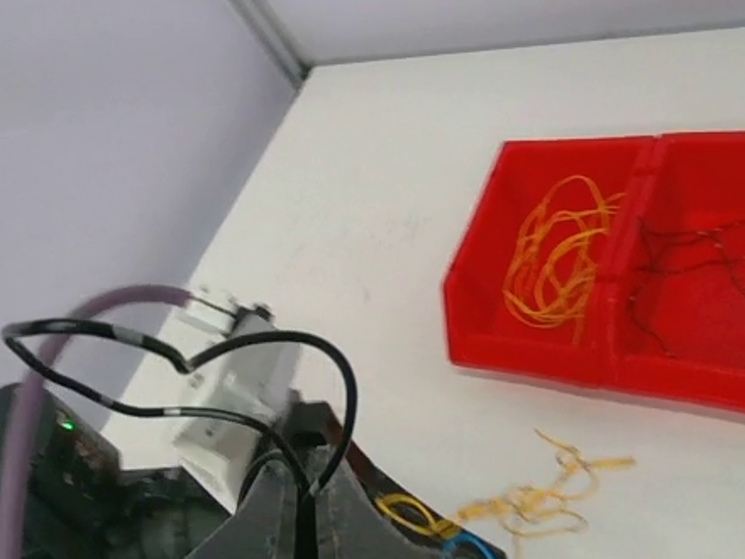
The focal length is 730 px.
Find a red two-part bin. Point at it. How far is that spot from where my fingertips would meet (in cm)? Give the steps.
Where the fingertips would meet: pixel (307, 463), depth ≈ 14.9 cm
Red two-part bin: pixel (700, 326), depth ≈ 51.2 cm
Ahead = object depth − fingertip depth = 51.2 − 14.9 = 36.3 cm
Right of the fingertips ≈ 27.3 cm
Down from the fingertips ≈ -5.3 cm
Total distance = √(ahead² + right² + down²) = √(36.3² + 27.3² + (-5.3)²) = 45.7 cm
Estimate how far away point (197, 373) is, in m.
0.272
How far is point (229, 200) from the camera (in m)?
0.950
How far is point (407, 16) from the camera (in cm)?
80.7
